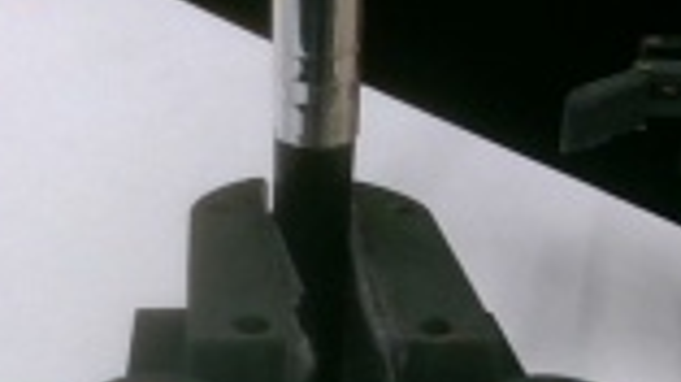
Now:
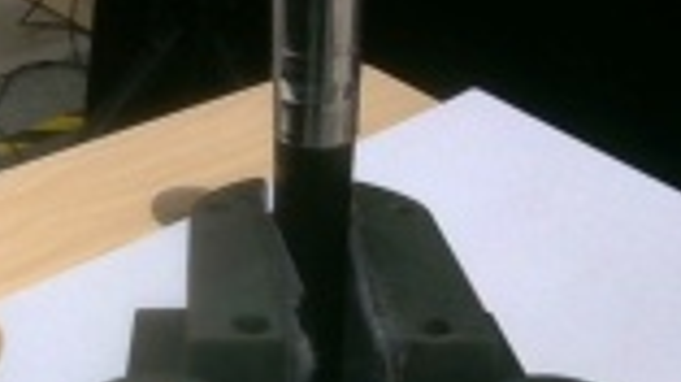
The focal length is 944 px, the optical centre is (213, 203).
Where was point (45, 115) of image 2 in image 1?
out of view
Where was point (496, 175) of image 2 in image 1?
[100, 26]
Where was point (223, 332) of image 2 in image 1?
on the gripper
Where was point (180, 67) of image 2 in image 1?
out of view
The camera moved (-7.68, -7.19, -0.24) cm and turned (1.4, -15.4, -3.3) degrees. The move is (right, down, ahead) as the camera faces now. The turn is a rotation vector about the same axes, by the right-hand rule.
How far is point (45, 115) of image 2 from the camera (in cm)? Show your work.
In image 1: out of view, so can't triangulate
Depth ≈ 193.6 cm
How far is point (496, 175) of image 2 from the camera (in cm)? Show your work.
In image 1: (100, 26)
Lens distortion: small
Without the rotation = (100, 26) rotated by (-1.4, 15.4, 3.3) degrees = (365, 50)
Disparity in x = 365 − 496 = -131 px
Pixels from centre = 365 − 213 = 152 px
Depth = (focal length × move right − pixels from centre × move ahead) / disparity = (944 × (-7.68) − 152 × (-0.24)) / (-131) = (-7249.92 − (-36.48)) / (-131) = -7213.44 / (-131) = 55.1 cm
